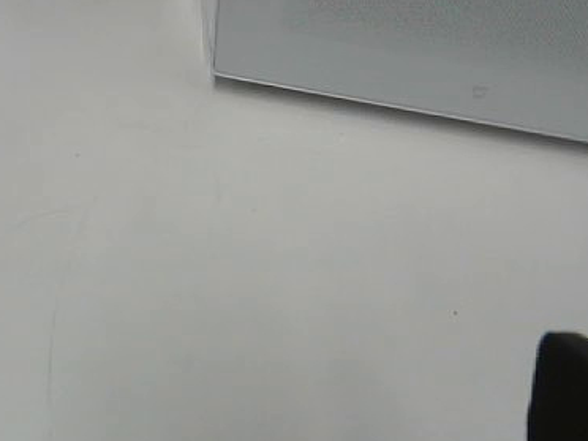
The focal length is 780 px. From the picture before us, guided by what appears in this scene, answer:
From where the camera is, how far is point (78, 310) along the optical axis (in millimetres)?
412

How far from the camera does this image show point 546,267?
47.3cm

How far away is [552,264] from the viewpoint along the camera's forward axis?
0.474m

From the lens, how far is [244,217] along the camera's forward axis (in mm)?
470

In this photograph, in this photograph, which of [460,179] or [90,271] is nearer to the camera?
[90,271]

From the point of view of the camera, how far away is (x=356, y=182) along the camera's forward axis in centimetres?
50.0

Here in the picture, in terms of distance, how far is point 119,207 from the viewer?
0.462 metres

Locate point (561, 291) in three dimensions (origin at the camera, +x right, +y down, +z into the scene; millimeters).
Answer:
(152, 41, 462)

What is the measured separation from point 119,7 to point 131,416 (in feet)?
1.127

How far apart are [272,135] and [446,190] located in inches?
4.64

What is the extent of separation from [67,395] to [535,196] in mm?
312

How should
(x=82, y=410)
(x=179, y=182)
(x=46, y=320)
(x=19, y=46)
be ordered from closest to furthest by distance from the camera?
(x=82, y=410) → (x=46, y=320) → (x=179, y=182) → (x=19, y=46)

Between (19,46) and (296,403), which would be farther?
(19,46)

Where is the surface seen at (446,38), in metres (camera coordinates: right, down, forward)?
(0.095, -0.114, 0.501)

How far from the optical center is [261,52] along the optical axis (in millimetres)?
515

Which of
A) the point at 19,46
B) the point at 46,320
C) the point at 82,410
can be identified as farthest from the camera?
the point at 19,46

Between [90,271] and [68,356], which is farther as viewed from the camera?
[90,271]

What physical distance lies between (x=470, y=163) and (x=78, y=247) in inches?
10.17

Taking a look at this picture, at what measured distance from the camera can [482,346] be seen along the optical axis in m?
0.430

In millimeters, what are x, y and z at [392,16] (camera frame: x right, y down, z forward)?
(61, -126, 492)

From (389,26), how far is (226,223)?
162 mm

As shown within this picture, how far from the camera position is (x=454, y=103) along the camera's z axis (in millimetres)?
535

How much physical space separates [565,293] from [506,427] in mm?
100
